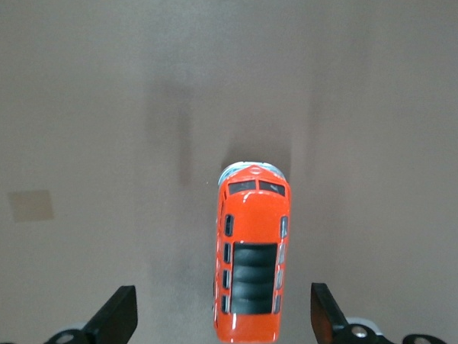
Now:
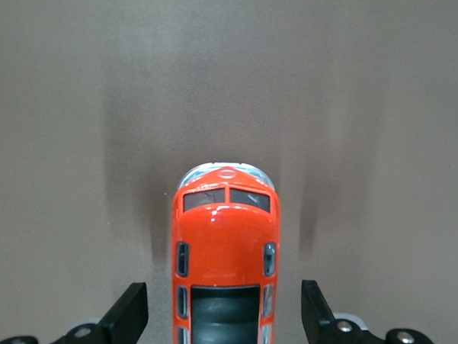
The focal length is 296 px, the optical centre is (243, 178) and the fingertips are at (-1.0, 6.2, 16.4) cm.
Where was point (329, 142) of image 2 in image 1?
[325, 148]
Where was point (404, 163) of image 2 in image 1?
[380, 165]
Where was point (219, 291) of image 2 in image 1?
[251, 246]
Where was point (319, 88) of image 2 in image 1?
[320, 109]
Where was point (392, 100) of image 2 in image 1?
[373, 119]
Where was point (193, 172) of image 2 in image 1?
[230, 168]
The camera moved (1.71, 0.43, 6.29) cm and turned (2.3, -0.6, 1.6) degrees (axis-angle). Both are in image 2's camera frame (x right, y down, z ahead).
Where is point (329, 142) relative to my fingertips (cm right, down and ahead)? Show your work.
Match in image 1: (325, 148)
Lens distortion: small
Corrected for the turn = (325, 148) rotated by (-2.3, 0.6, -1.6) degrees = (327, 158)
Parallax in y = 158 - 142 = 16 px
Pixels from centre = 158 - 178 = -20 px
Depth = (focal length * move down - pixels from centre * move ahead) / parallax = (296 * 0.43 - (-20) * 6.29) / 16 = (127.28 - (-125.8)) / 16 = 253.08 / 16 = 15.8 cm
Right of the camera = (x - centre x) * depth / focal length = (329 - 243) * 15.8 / 296 = 4.6 cm
Down from the camera = (y - centre y) * depth / focal length = (142 - 178) * 15.8 / 296 = -1.9 cm
Offset = (right, down, depth) - fingertips = (4.6, -1.9, 15.8) - (-1.0, 6.2, 16.4) = (5.6, -8.1, -0.6) cm
Is that point where the fingertips would close? no
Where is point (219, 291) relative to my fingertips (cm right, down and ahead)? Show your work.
Match in image 1: (251, 246)
Lens distortion: small
Corrected for the turn = (251, 246) rotated by (-2.3, 0.6, -1.6) degrees = (256, 258)
Parallax in x = 256 - 219 = 37 px
Pixels from centre = 256 - 243 = 13 px
Depth = (focal length * move right - pixels from centre * move ahead) / parallax = (296 * 1.71 - 13 * 6.29) / 37 = (506.16 - 81.77) / 37 = 424.39 / 37 = 11.5 cm
Right of the camera = (x - centre x) * depth / focal length = (219 - 243) * 11.5 / 296 = -0.9 cm
Down from the camera = (y - centre y) * depth / focal length = (291 - 178) * 11.5 / 296 = 4.4 cm
Offset = (right, down, depth) - fingertips = (-0.9, 4.4, 11.5) - (-1.0, 6.2, 16.4) = (0.1, -1.8, -4.9) cm
Is that point where the fingertips would close? no
